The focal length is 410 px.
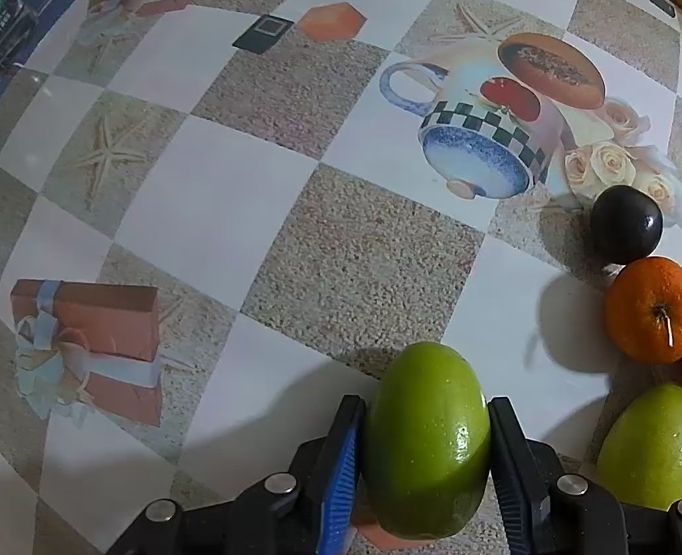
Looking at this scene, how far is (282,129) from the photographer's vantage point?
0.153 metres

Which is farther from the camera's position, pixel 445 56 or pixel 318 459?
pixel 445 56

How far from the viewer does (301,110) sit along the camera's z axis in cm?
15.4

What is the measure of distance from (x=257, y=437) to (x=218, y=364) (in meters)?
0.028

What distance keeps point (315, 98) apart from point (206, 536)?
0.152 metres

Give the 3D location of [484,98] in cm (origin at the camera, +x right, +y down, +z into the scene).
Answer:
(5.6, -7.4, 14.8)

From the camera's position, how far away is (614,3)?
15.5cm

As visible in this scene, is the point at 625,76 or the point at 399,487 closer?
the point at 399,487

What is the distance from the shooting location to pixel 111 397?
136 millimetres

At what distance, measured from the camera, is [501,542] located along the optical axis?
112 mm

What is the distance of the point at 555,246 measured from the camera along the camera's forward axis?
0.134 metres

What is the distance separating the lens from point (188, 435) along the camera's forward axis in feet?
0.428

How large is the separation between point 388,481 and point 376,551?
49 mm

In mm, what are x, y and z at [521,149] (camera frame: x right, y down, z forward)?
(68, -51, 142)

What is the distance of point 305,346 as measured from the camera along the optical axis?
0.440 ft

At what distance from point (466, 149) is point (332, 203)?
55mm

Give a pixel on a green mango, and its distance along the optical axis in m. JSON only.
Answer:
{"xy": [427, 440], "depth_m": 0.090}
